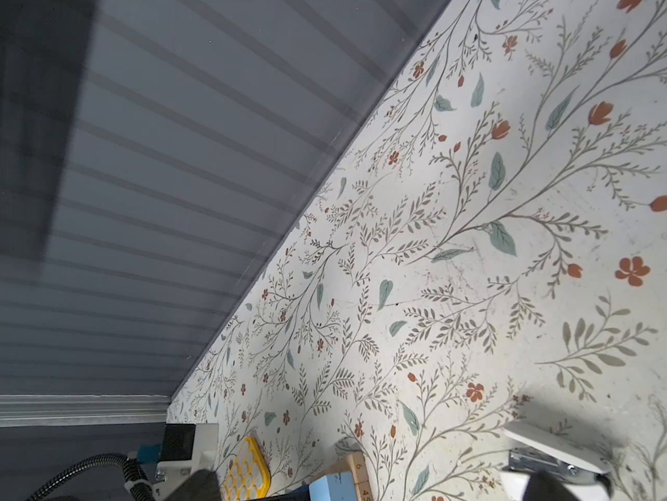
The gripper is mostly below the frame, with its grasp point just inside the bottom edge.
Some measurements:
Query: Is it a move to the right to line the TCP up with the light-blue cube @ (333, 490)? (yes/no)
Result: no
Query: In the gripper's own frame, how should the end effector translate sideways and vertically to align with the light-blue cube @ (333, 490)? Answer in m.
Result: 0.032 m left, 0.200 m down
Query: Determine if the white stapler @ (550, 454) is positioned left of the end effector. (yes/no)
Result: no
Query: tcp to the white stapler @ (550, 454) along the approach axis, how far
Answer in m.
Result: 0.075 m
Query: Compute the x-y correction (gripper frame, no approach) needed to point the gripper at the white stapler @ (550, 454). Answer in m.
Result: 0.104 m right, 0.081 m down
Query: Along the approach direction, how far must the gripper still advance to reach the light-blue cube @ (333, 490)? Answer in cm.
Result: 13.9 cm
